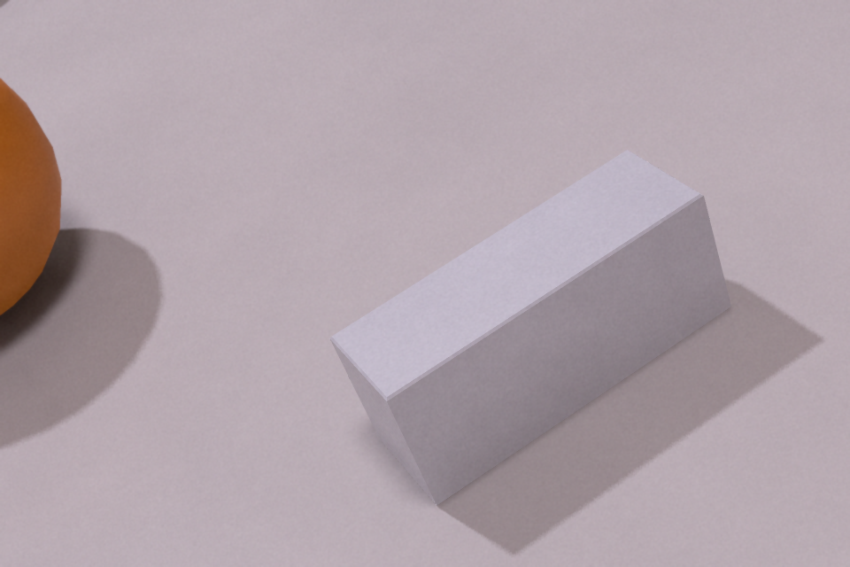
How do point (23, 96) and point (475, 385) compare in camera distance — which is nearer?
point (475, 385)

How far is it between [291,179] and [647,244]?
0.135 metres

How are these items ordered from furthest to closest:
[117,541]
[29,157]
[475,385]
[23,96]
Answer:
[23,96] > [29,157] > [117,541] > [475,385]

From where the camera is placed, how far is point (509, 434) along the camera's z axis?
25.8cm

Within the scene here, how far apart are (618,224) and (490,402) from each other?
0.041 metres

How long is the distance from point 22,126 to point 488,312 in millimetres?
147

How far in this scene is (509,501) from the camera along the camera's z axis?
0.253 m

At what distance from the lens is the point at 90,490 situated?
0.294 metres

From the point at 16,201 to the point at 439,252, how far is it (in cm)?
10.2

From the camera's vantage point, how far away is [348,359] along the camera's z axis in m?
0.253

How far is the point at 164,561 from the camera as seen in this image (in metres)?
0.270

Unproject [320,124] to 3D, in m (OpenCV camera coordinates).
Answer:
(-0.029, -0.044, 0.381)

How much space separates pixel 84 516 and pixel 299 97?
0.153 metres

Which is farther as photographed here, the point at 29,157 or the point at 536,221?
the point at 29,157

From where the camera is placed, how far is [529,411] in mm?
258

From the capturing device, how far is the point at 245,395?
0.988ft

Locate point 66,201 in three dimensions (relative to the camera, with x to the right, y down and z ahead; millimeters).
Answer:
(-103, -24, 394)

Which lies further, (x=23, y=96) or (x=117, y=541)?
(x=23, y=96)

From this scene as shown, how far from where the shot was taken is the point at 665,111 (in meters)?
0.332

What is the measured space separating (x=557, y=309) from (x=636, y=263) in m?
0.018

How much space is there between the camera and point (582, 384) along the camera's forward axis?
26.2cm

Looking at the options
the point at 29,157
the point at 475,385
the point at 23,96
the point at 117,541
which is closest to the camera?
the point at 475,385

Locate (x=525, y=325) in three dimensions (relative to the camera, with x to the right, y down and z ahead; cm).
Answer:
(1.8, 0.8, 24.8)
